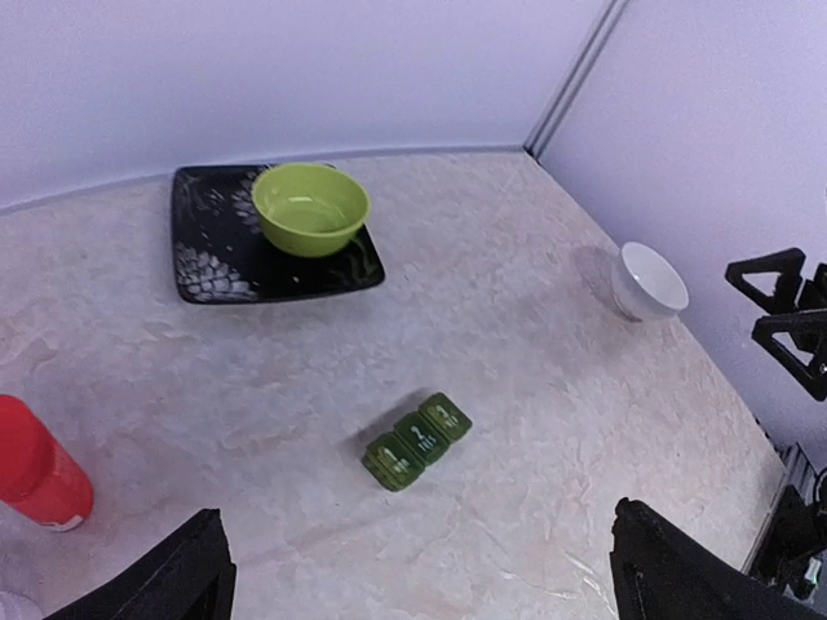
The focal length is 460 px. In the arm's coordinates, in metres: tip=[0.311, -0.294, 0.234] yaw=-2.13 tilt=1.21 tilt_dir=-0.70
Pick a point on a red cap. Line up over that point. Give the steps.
Red cap: at (27, 444)
Where the gripper would land: (305, 604)
Error right in the picture ≈ -0.162 m
Error up in the picture ≈ 0.036 m
Picture right, in the arm's axes = (cos(yaw), sin(yaw)) = (cos(-2.13), sin(-2.13)) = (-0.531, -0.848)
Picture up, in the arm's axes = (-sin(yaw), cos(yaw)) = (0.848, -0.531)
Move = error right × picture right + error up × picture up = -0.162 × (-0.531, -0.848) + 0.036 × (0.848, -0.531) = (0.117, 0.118) m
New position = tip + move = (0.311, -0.294) + (0.117, 0.118) = (0.428, -0.176) m
Length of the move = √(0.117² + 0.118²) = 0.166 m
Lined up already (within 0.02 m)? 0.166 ≥ 0.02, so no
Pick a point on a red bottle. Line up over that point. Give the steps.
Red bottle: at (44, 485)
Where the gripper would land: (305, 604)
Error right in the picture ≈ -0.158 m
Error up in the picture ≈ 0.025 m
Picture right, in the arm's axes = (cos(yaw), sin(yaw)) = (cos(-2.13), sin(-2.13)) = (-0.531, -0.848)
Picture up, in the arm's axes = (-sin(yaw), cos(yaw)) = (0.848, -0.531)
Move = error right × picture right + error up × picture up = -0.158 × (-0.531, -0.848) + 0.025 × (0.848, -0.531) = (0.105, 0.121) m
New position = tip + move = (0.311, -0.294) + (0.105, 0.121) = (0.416, -0.173) m
Length of the move = √(0.105² + 0.121²) = 0.160 m
Lined up already (within 0.02 m)? 0.160 ≥ 0.02, so no
